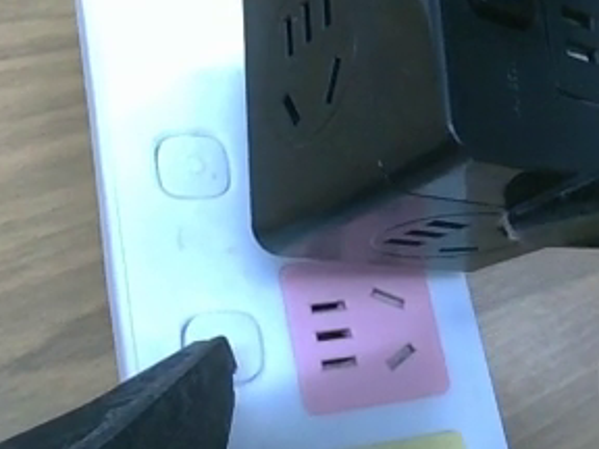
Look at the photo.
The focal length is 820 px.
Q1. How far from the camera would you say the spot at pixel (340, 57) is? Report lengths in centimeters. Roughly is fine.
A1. Measured from the camera, the spot at pixel (340, 57) is 13 centimeters away.

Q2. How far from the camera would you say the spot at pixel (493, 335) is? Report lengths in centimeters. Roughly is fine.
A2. Measured from the camera, the spot at pixel (493, 335) is 22 centimeters away.

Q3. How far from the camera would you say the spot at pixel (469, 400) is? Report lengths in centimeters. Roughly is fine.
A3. Measured from the camera, the spot at pixel (469, 400) is 17 centimeters away.

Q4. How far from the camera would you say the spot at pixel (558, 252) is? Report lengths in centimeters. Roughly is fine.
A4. Measured from the camera, the spot at pixel (558, 252) is 23 centimeters away.

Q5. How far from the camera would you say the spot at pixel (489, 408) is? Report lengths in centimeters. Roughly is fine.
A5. Measured from the camera, the spot at pixel (489, 408) is 17 centimeters away.

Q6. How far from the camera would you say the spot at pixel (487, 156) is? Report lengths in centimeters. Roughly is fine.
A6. Measured from the camera, the spot at pixel (487, 156) is 11 centimeters away.

